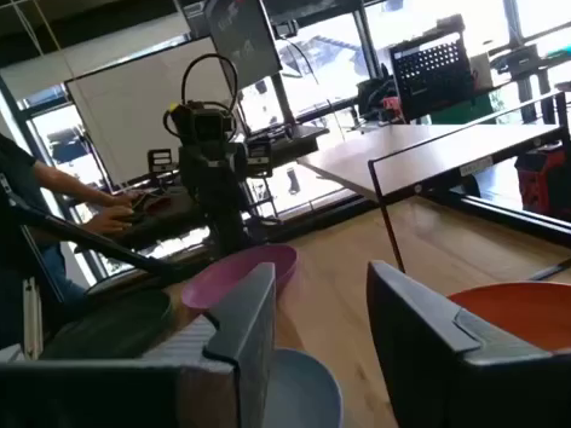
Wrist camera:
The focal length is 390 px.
Input: With the gripper held still, toward which side of the image should the orange plate @ x=563, y=317 be moved to come in line with it?
Output: left
Input: Would reaching the light blue plate @ x=303, y=392 require the gripper fingertips to move farther than 40 cm in a straight line? Write 1 for yes and 0 for no.
Output: 0
Input: Would 30 cm of travel straight ahead put the fingertips further forward than the orange plate @ x=563, y=317? Write 1 for yes and 0 for no.
Output: 1
Input: When the orange plate @ x=563, y=317 is moved to the light blue plate @ x=303, y=392, is the motion up or down in the image?
Output: down
